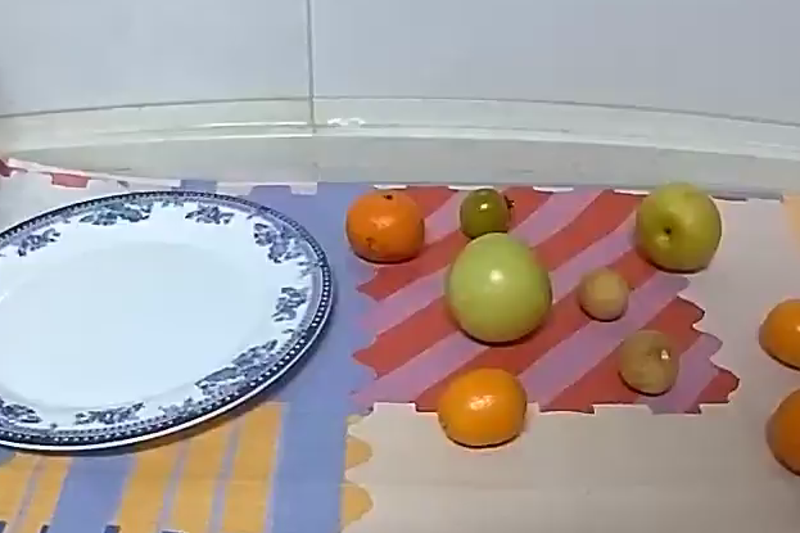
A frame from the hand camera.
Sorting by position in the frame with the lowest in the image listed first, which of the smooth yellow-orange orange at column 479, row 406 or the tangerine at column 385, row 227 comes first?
the smooth yellow-orange orange
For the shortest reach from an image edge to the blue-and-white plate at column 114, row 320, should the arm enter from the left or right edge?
left
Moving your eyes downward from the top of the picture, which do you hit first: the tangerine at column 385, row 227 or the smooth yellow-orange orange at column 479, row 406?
the tangerine
